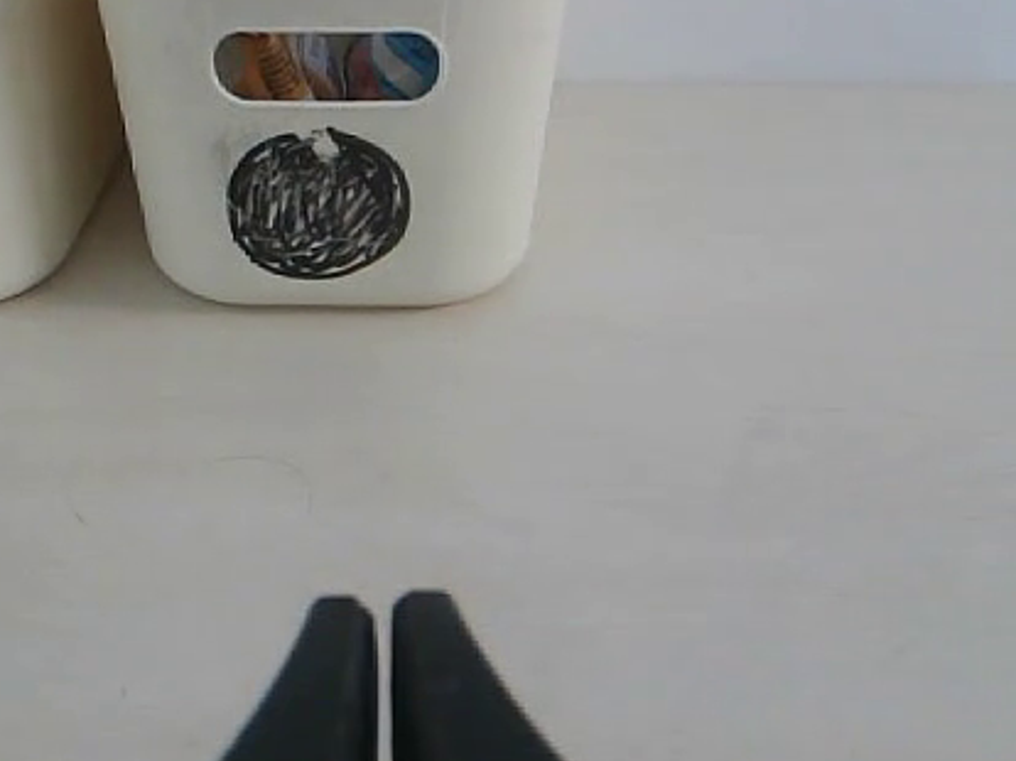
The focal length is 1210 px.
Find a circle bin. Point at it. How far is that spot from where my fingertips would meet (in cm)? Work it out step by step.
Where the fingertips would meet: pixel (383, 675), depth ≈ 12.0 cm
Circle bin: pixel (445, 165), depth ≈ 43.9 cm
Forward = object depth − fingertip depth = 43.9 − 12.0 = 31.9 cm
Right of the fingertips ≈ 2.1 cm
Down from the fingertips ≈ -10.0 cm
Distance = √(forward² + right² + down²) = √(31.9² + 2.1² + (-10.0)²) = 33.5 cm
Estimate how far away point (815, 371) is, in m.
0.45
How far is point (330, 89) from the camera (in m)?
0.49
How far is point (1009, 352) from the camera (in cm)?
46.3
